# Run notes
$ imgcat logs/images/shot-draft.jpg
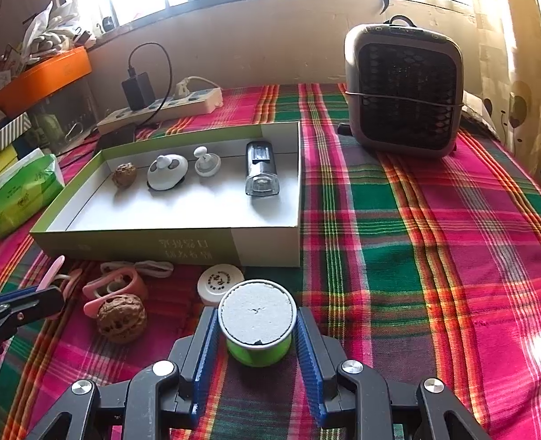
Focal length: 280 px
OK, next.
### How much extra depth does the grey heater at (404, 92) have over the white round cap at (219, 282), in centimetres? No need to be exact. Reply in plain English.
The depth gap between the white round cap at (219, 282) and the farther grey heater at (404, 92) is 7 cm.

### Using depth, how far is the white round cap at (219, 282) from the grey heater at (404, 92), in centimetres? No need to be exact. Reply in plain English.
The white round cap at (219, 282) and the grey heater at (404, 92) are 23 cm apart.

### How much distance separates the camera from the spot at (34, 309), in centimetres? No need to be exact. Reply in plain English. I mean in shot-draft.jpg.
The estimated depth of the spot at (34, 309) from the camera is 12 cm.

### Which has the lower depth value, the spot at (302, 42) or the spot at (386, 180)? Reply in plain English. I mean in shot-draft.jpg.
Out of the spot at (302, 42) and the spot at (386, 180), closest to the camera is the spot at (386, 180).

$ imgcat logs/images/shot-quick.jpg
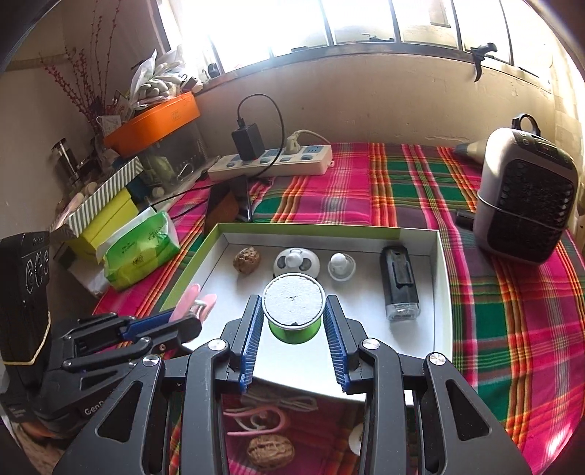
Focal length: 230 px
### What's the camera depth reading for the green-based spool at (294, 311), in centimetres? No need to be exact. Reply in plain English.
The z-distance from the camera to the green-based spool at (294, 311) is 11 cm.

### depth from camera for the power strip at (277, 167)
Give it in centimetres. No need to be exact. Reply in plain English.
The power strip at (277, 167) lies at roughly 37 cm from the camera.

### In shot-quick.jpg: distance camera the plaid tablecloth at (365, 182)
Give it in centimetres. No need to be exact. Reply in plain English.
The plaid tablecloth at (365, 182) sits 31 cm from the camera.

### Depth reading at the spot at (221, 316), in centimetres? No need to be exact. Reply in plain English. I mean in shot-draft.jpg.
The camera is separated from the spot at (221, 316) by 11 cm.

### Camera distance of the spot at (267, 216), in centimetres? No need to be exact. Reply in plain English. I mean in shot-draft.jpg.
The spot at (267, 216) has a depth from the camera of 21 cm.

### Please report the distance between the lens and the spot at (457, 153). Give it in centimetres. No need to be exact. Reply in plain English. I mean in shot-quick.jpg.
The camera sees the spot at (457, 153) at a depth of 31 cm.

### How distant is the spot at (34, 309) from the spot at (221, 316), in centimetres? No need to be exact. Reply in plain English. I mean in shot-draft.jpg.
The vector from the spot at (221, 316) to the spot at (34, 309) has a length of 13 cm.

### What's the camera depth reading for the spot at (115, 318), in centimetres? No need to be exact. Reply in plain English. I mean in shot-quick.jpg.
In camera coordinates, the spot at (115, 318) has a depth of 14 cm.

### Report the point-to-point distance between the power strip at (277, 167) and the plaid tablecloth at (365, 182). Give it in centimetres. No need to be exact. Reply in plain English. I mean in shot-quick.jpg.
The plaid tablecloth at (365, 182) lies at a distance from the power strip at (277, 167) of about 15 cm.

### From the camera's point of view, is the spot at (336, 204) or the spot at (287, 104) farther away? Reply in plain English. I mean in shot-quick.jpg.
Of the spot at (287, 104) and the spot at (336, 204), the more distant from the viewpoint is the spot at (287, 104).

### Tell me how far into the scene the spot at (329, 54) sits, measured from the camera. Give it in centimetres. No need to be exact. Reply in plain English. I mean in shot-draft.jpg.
The spot at (329, 54) appears at a camera distance of 48 cm.

